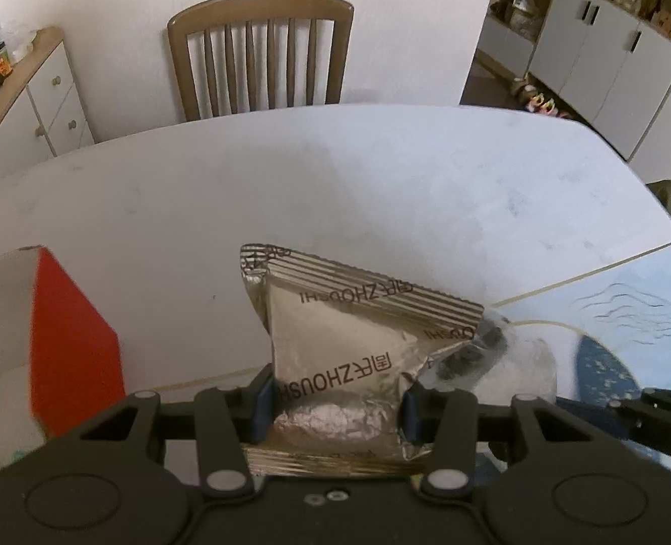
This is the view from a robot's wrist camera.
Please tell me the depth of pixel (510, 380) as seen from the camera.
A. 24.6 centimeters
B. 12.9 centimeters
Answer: A
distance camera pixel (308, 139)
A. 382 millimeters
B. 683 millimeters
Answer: A
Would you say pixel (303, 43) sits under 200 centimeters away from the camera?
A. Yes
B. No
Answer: A
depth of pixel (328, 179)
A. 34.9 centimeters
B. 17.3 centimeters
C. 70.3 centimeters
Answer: A
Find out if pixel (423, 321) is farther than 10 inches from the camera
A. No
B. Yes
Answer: A
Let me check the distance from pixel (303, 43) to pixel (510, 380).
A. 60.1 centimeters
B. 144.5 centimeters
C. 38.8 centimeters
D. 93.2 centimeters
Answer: D
